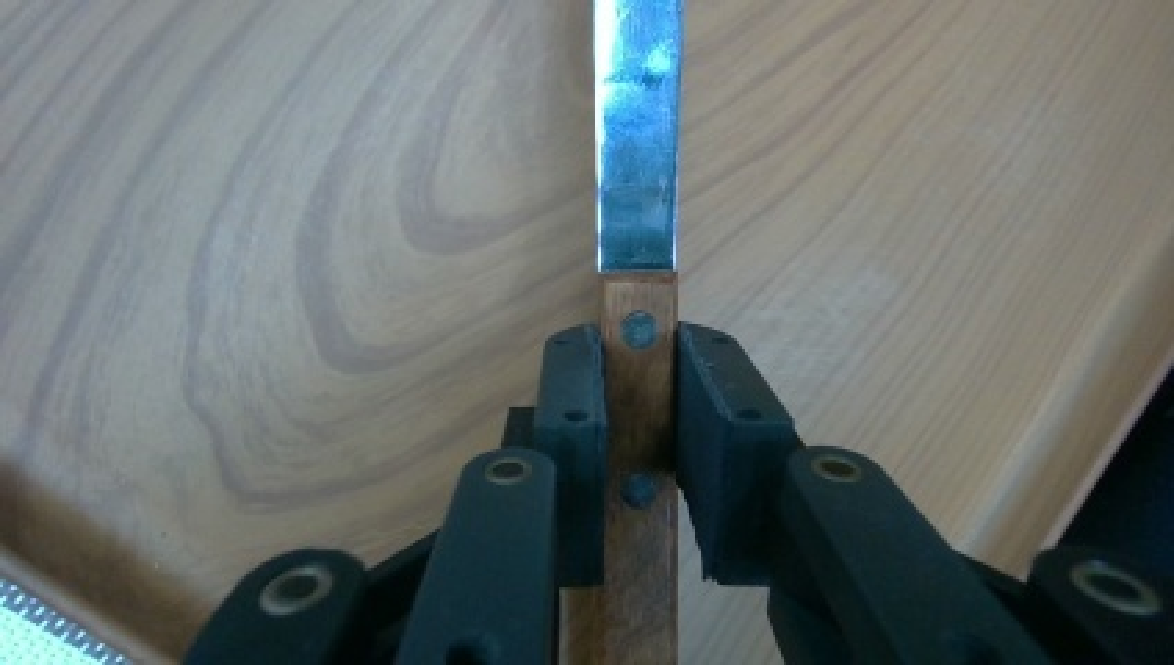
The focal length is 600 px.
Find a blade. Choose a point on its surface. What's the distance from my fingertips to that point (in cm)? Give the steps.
Where the fingertips would meet: pixel (638, 372), depth ≈ 11.4 cm
Blade: pixel (638, 126), depth ≈ 9.2 cm
Forward = object depth - fingertip depth = 9.2 - 11.4 = -2.2 cm
Right of the fingertips ≈ -0.2 cm
Down from the fingertips ≈ -3.9 cm
Distance = sqrt(forward^2 + right^2 + down^2) = sqrt((-2.2)^2 + (-0.2)^2 + (-3.9)^2) = 4.5 cm
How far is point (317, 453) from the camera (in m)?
0.11
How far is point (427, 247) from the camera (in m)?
0.11
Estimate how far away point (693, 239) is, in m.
0.12
